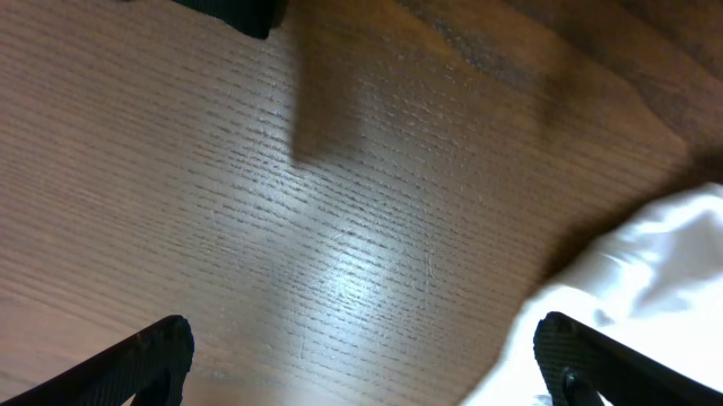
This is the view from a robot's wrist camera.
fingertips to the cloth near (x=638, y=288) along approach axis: 2.0in
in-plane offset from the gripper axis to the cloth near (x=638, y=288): 4.6in to the right and 1.1in down
